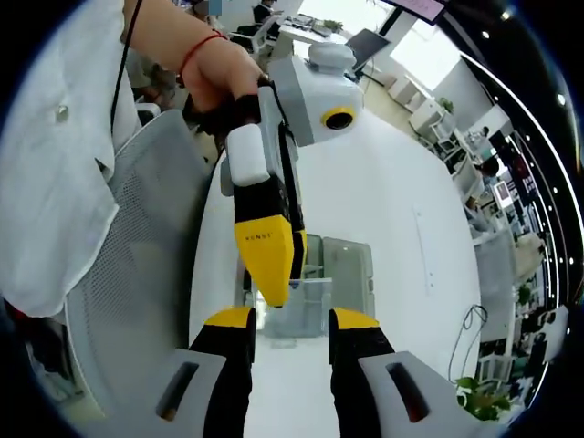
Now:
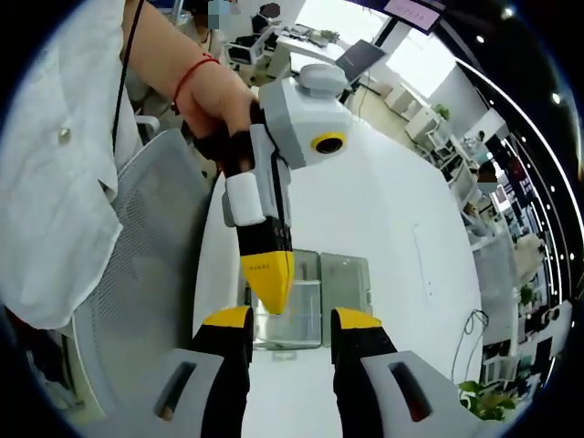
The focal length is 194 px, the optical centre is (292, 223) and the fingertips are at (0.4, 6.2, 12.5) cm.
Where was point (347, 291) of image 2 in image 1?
[349, 278]
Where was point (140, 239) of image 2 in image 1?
[138, 222]
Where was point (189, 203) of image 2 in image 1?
[188, 186]
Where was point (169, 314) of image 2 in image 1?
[165, 302]
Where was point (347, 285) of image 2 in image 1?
[349, 271]
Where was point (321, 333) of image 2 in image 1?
[322, 322]
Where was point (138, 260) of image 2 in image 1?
[134, 245]
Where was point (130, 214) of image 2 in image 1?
[126, 195]
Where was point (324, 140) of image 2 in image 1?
[334, 115]
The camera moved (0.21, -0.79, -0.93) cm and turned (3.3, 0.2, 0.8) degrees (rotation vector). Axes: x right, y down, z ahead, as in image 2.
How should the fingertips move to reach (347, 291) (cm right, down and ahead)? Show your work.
In image 1: (349, 278)
Lens distortion: small
Corrected for the turn = (349, 278) rotated by (-3.3, -0.2, -0.8) degrees = (350, 289)
Parallax in x = 350 - 347 = 3 px, too small to triangulate
Depth by eye: about 32.7 cm
Right of the camera: about 9.9 cm
Down from the camera: about 12.4 cm
Offset = (right, down, depth) - fingertips = (9.9, 12.4, 32.7) - (0.4, 6.2, 12.5) = (9.5, 6.2, 20.2) cm
Between the fingers? no
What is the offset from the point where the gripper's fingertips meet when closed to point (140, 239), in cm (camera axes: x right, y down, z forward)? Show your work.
In image 1: (138, 222)
Lens distortion: too large to triangulate
Depth by eye: about 19.1 cm
Right of the camera: about -19.4 cm
Down from the camera: about 2.0 cm
Offset = (right, down, depth) - fingertips = (-19.4, 2.0, 19.1) - (0.4, 6.2, 12.5) = (-19.8, -4.2, 6.6) cm
Between the fingers? no
